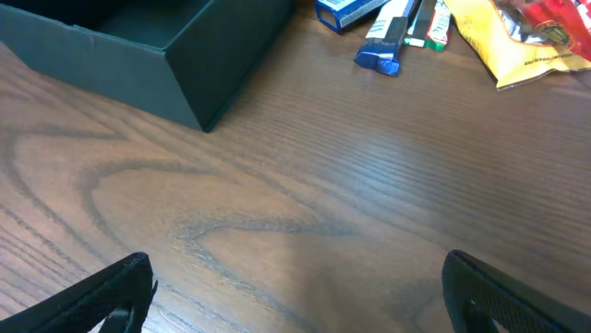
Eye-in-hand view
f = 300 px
lateral move to align with the plump yellow packet - Right: 17.4 cm
the box at (164, 55) side relative to gripper (left/right) - Left
